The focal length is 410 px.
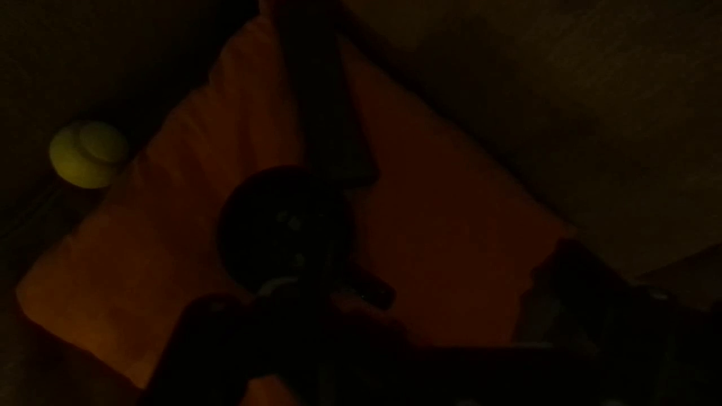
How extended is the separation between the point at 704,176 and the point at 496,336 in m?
0.244

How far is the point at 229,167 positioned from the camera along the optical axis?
1.092ft

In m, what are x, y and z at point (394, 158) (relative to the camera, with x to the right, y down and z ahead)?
(0.028, -0.043, 0.387)

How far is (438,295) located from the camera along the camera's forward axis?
378 mm

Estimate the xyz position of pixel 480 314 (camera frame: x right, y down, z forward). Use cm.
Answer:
(11.2, 10.6, 39.9)

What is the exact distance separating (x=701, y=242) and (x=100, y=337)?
0.592m

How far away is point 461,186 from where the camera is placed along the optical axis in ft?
1.349

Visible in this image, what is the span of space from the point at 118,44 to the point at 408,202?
0.297 meters

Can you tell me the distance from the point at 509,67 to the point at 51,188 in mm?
444

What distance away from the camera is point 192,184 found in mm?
326

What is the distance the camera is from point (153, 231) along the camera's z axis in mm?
318

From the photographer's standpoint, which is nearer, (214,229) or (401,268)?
(214,229)

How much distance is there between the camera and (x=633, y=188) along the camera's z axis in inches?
16.54

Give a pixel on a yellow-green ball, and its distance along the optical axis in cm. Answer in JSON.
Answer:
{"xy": [91, 153], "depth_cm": 38.1}

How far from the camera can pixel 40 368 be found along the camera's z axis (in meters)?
0.341

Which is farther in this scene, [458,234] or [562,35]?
[458,234]

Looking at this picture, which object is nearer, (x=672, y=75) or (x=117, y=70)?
(x=672, y=75)

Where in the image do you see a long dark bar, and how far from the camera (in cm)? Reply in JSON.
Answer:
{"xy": [326, 107], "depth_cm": 35.9}

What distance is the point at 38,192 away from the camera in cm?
38.8
